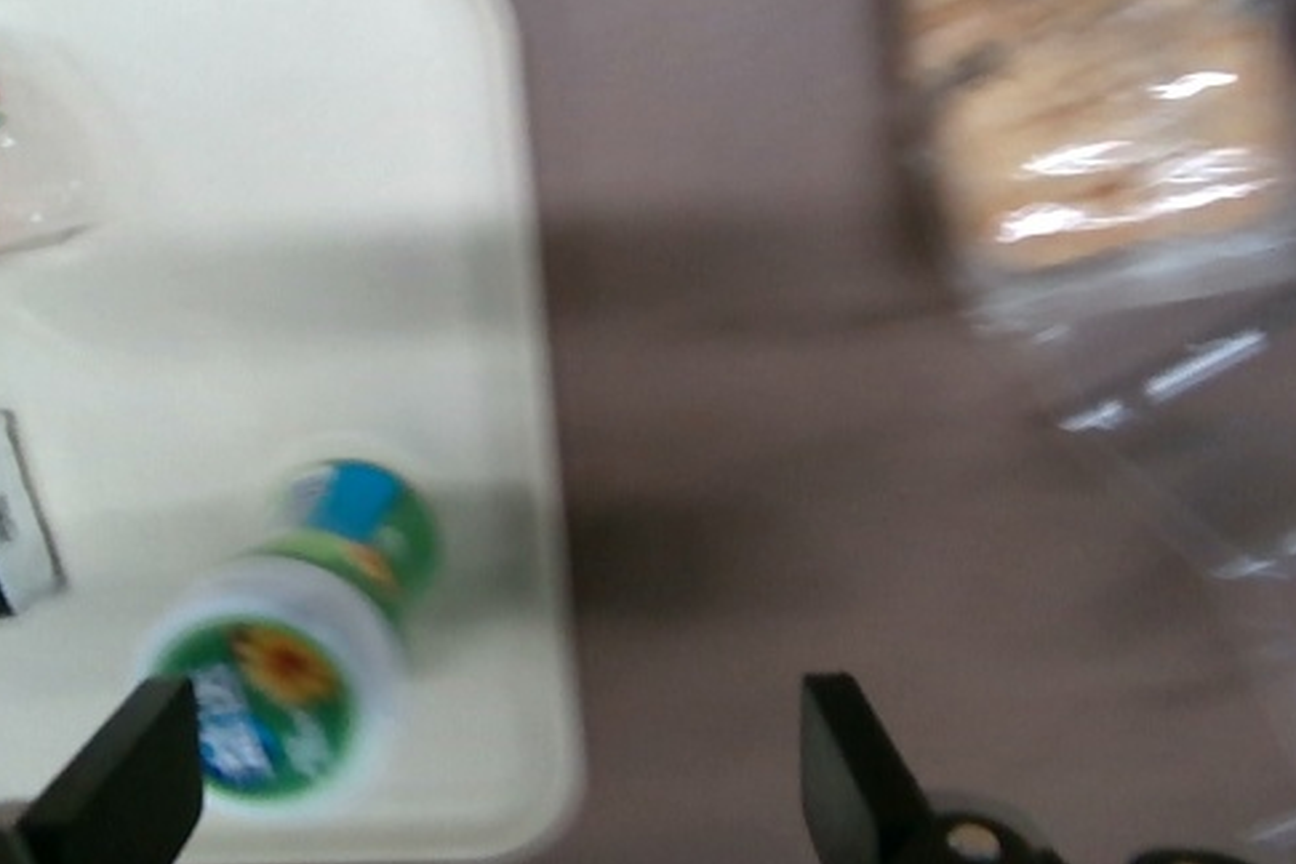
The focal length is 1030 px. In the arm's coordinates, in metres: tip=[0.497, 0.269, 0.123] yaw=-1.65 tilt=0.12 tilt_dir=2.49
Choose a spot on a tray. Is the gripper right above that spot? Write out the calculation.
Tray: pixel (305, 276)
Going straight down, the gripper lands at: (573, 413)
Offset right in the picture ~ -0.071 m
Offset up in the picture ~ 0.039 m
Picture right, in the arm's axes = (cos(yaw), sin(yaw)) = (cos(-1.65), sin(-1.65)) = (-0.079, -0.997)
Picture up, in the arm's axes = (-sin(yaw), cos(yaw)) = (0.997, -0.079)
Move = offset right * picture right + offset up * picture up = -0.071 * (-0.079, -0.997) + 0.039 * (0.997, -0.079) = (0.044, 0.068) m
New position = tip + move = (0.497, 0.269) + (0.044, 0.068) = (0.541, 0.337) m
Distance to move = sqrt(0.044**2 + 0.068**2) = 0.081 m
Lined up (within 0.02 m)? 0.081 >= 0.02, so no
